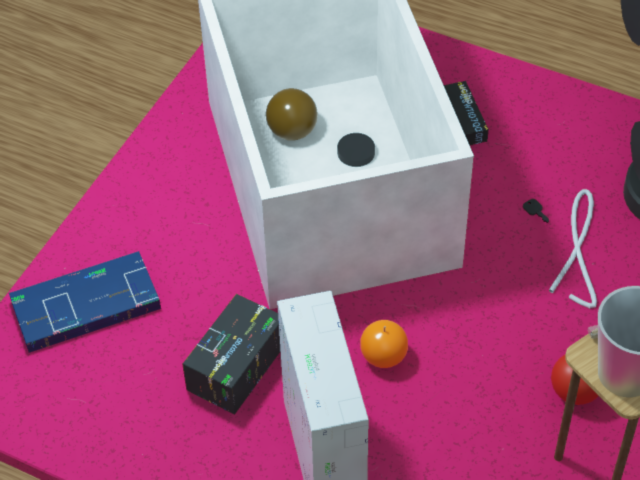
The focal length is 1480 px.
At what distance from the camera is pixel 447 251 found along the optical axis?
191.0 centimetres

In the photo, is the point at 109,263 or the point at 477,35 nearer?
the point at 109,263

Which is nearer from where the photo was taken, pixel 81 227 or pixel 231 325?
pixel 231 325

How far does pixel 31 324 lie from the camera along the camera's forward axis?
187.3 cm

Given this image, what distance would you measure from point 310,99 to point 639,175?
1.503 feet

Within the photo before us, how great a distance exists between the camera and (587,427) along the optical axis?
1.79 m

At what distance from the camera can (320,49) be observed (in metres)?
2.09

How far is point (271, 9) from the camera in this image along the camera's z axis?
2011mm

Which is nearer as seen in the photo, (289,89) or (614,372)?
(614,372)

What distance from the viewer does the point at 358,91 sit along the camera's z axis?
7.032 feet

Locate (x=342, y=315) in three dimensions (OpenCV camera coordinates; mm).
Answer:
(29, 97, 1901)

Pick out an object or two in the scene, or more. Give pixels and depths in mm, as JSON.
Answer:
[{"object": "box", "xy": [233, 354], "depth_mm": 1793}]

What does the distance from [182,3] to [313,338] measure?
1968 millimetres

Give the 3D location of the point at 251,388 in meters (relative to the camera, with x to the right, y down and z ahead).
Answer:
(-0.084, 0.183, 1.825)

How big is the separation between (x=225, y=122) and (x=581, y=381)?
58.0cm

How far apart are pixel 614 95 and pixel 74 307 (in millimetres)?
831

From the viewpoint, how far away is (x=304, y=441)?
1.65 metres

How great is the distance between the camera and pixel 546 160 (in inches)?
81.07
